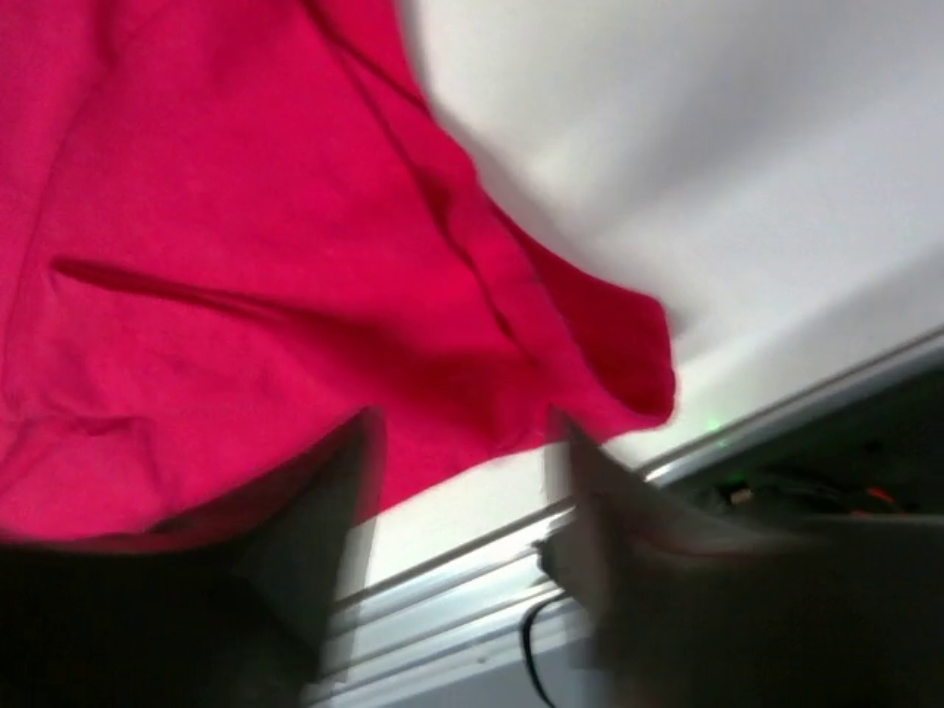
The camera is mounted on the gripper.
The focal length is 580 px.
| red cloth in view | Yes |
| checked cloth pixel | Not visible |
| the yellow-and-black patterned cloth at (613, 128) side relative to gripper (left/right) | No yellow-and-black patterned cloth in this image |
